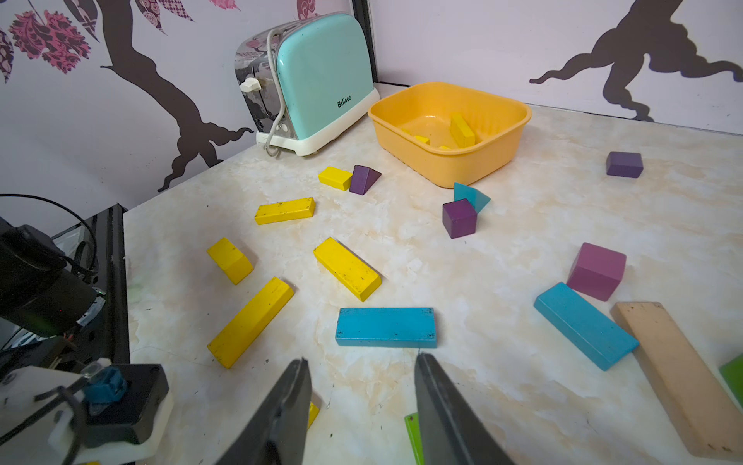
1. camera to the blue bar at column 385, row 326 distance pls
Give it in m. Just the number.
0.238
